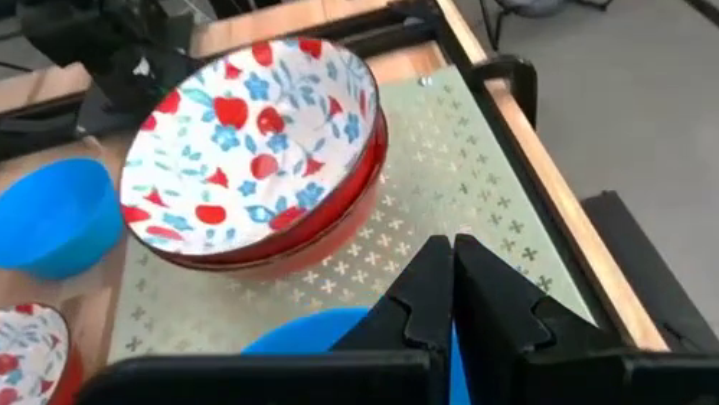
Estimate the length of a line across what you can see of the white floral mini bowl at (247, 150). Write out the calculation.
Actual size ≈ 11.9 cm
Opposite edges: (125, 210), (375, 82)
Apparent size = √((375 - 125)² + (210 - 82)²) = 281 px
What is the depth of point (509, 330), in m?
0.063
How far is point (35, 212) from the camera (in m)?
0.447
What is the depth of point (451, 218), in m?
0.242
